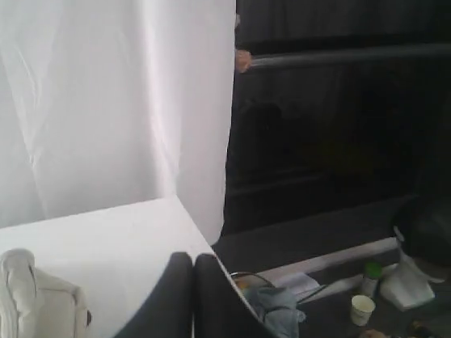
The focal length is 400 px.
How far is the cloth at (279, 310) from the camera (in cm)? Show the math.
Physical size ~ 20.0 cm
Opposite edges: (261, 287), (298, 334)
Size in the image = sqrt((298 - 261)**2 + (334 - 287)**2) = 60 px
Distance from the camera = focal length * physical size / size in the image = 400 * 20.0 / 60 = 133.3 cm
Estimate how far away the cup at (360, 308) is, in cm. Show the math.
Physical size ~ 9.8 cm
Opposite edges: (354, 322), (367, 296)
Size in the image = sqrt((367 - 354)**2 + (322 - 296)**2) = 29 px
Distance from the camera = focal length * physical size / size in the image = 400 * 9.8 / 29 = 135.2 cm
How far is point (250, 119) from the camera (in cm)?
208.3
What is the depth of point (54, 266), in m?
0.633
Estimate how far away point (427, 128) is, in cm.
220.2
